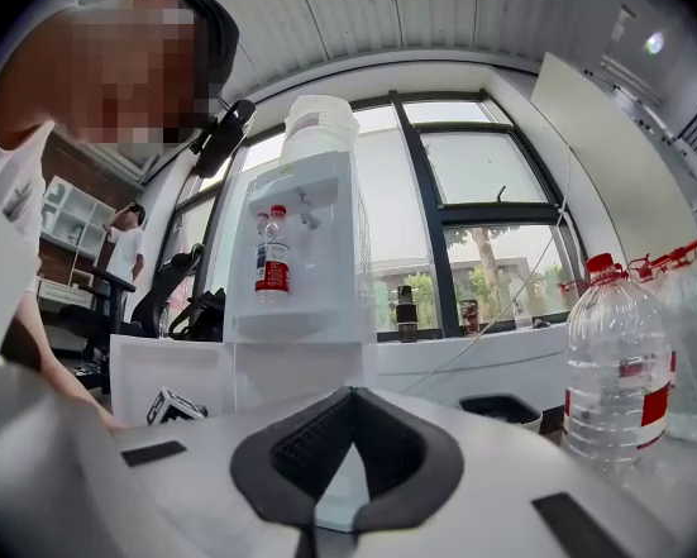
Measured from the camera, the farther of the point at <196, 258> and the small red-labelled bottle at <273, 253> is the point at <196, 258>.
The distance between the lens and the point at <225, 179> is 155.0 centimeters.
Measured point to point, the point at <214, 286> and the small red-labelled bottle at <273, 253> are 129.6 centimeters apart.
Of the point at <214, 286> and the point at <268, 165>, the lower depth value goes to the point at <214, 286>.
As far as I can tell, the point at <276, 387> is 34.3 centimeters from the camera.
The picture puts the point at <428, 258> at a depth of 94.0 centimeters.
